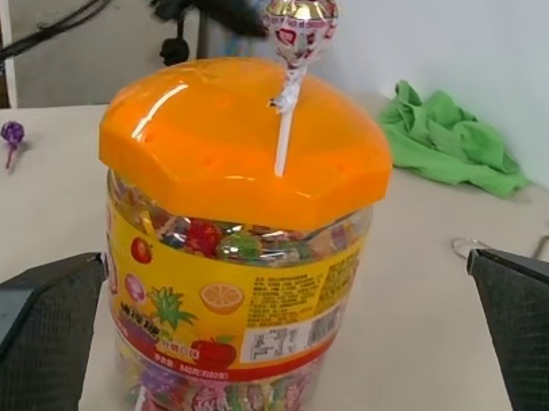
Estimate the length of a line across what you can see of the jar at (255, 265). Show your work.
Actual size ≈ 13.0 cm
Edge pixels: (107, 217), (348, 295)
Size in the image = √((348 - 107)² + (295 - 217)²) = 253 px
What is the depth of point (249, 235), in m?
0.229
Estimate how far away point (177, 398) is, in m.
0.288
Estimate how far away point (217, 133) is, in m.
0.222
